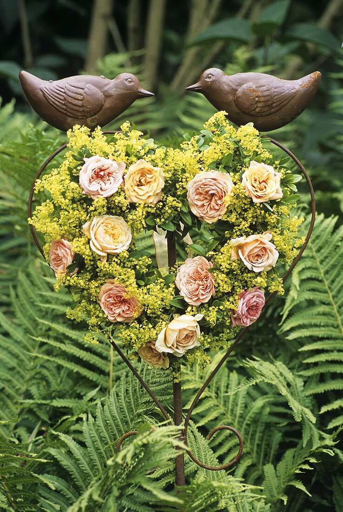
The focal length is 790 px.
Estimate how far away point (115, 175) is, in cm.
103.5
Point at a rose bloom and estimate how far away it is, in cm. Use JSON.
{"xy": [209, 194], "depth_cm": 103.1}
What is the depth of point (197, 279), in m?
1.05
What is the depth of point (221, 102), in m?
1.10
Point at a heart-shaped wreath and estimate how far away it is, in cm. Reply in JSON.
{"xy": [170, 206], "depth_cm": 106.7}
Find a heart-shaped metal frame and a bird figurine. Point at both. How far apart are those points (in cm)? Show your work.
Heart-shaped metal frame: pixel (237, 340), depth ≈ 110.3 cm
Bird figurine: pixel (257, 96), depth ≈ 108.3 cm
Gap in the image plane ≈ 33.5 cm
Depth gap = 110.3 - 108.3 = 2.0 cm
Straight-line distance = √(gap in the image plane² + depth gap²) = √(33.5² + 2.0²) = 33.6 cm
